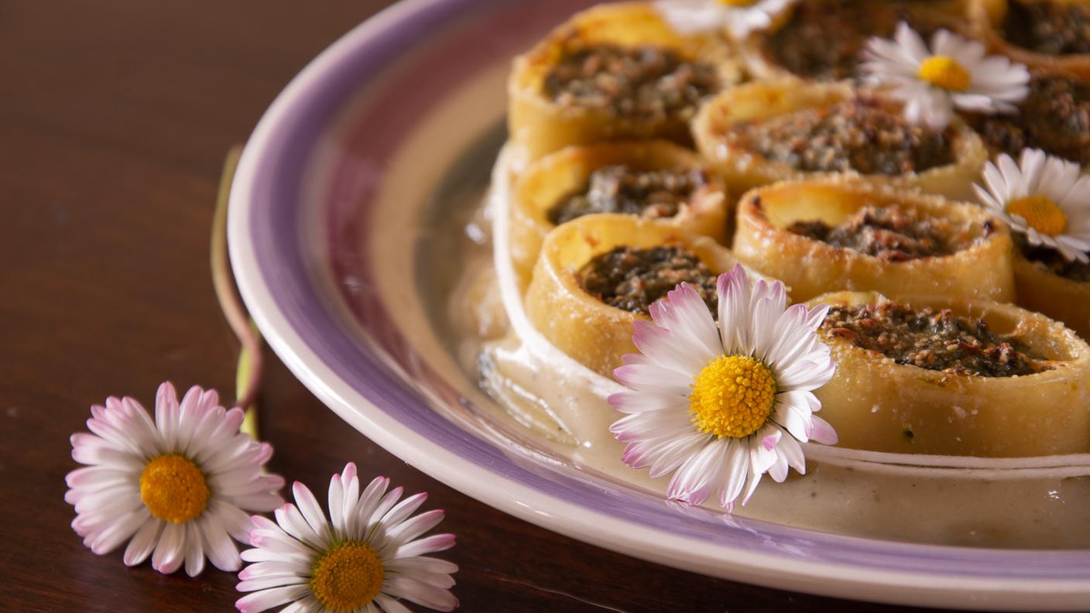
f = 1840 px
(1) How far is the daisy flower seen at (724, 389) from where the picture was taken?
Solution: 6.6 inches.
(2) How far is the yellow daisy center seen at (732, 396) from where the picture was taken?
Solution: 6.6 inches.
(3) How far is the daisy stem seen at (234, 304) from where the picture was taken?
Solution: 8.5 inches.
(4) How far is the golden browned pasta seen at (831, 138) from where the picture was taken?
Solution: 8.2 inches.
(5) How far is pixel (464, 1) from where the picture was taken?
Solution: 10.2 inches.
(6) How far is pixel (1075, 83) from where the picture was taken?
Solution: 8.7 inches.
